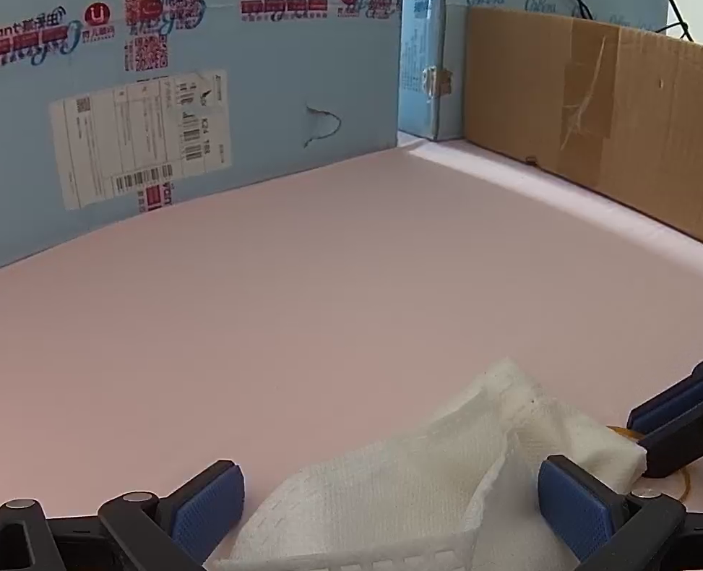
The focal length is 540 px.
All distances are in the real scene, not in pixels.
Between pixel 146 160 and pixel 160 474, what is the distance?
25.9 centimetres

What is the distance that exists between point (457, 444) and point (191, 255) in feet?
0.695

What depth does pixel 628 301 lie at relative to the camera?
0.268 metres

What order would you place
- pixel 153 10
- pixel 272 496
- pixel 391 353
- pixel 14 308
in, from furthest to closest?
pixel 153 10 → pixel 14 308 → pixel 391 353 → pixel 272 496

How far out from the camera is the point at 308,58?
1.346 ft

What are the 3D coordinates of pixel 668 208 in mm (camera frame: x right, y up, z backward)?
(239, 64, -357)

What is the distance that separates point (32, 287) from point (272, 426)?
7.78 inches

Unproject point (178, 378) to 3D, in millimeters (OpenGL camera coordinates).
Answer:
(-73, -38, -215)

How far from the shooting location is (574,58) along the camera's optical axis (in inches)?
15.28

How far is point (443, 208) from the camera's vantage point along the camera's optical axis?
374mm

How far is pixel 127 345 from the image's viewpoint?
0.235 m

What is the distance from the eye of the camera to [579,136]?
1.352ft

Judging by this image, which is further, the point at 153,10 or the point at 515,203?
the point at 515,203

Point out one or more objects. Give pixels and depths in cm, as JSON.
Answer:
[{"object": "brown box", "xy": [643, 128], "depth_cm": 35.4}, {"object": "blue box", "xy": [102, 56], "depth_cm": 31.0}, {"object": "pink table", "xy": [318, 272], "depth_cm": 29.2}]

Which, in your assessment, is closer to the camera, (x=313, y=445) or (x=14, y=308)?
(x=313, y=445)

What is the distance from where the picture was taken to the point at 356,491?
0.475 feet

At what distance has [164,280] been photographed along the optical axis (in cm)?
28.7

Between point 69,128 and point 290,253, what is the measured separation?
0.177 metres
